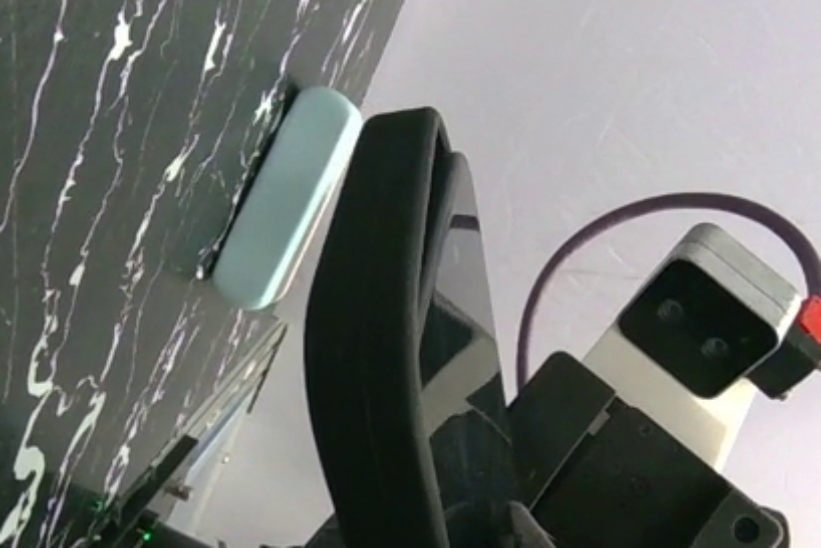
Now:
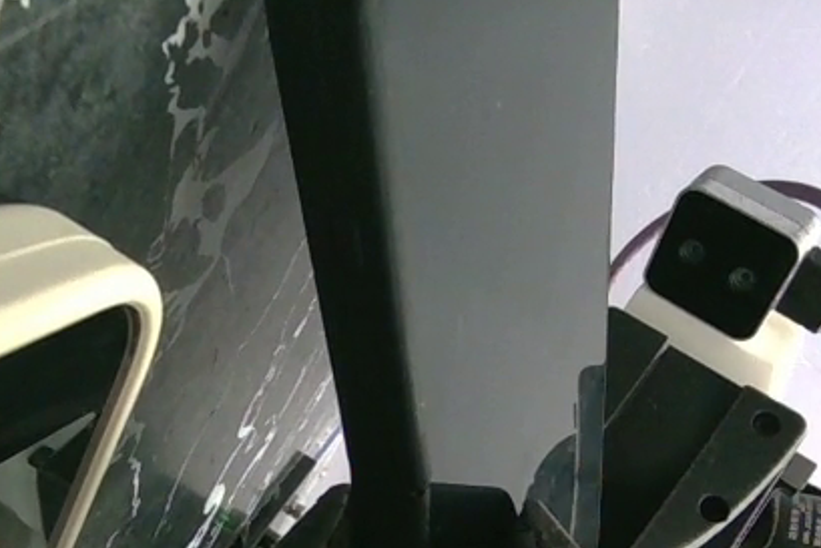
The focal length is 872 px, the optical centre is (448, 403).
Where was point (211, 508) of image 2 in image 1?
[29, 475]
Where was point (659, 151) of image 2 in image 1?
[518, 103]
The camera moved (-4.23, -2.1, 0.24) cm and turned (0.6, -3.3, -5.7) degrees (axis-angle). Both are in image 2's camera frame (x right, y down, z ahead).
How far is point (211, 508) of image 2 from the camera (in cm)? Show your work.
Same point in image 1: (29, 475)
Lens distortion: small
Without the rotation = (29, 475) rotated by (-0.6, 3.3, 5.7) degrees = (84, 444)
Disparity in x = 84 - 211 = -127 px
Pixels from centre = 84 - 448 = -364 px
Depth = (focal length * move right - pixels from centre * move ahead) / disparity = (872 * (-4.23) - (-364) * 0.24) / (-127) = (-3688.56 - (-87.36)) / (-127) = -3601.2 / (-127) = 28.4 cm
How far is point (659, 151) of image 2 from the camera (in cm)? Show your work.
Same point in image 1: (518, 103)
Lens distortion: small
Without the rotation = (518, 103) rotated by (-0.6, 3.3, 5.7) degrees = (598, 122)
Disparity in x = 598 - 659 = -61 px
Pixels from centre = 598 - 448 = 150 px
Depth = (focal length * move right - pixels from centre * move ahead) / disparity = (872 * (-4.23) - 150 * 0.24) / (-61) = (-3688.56 - 36) / (-61) = -3724.56 / (-61) = 61.1 cm
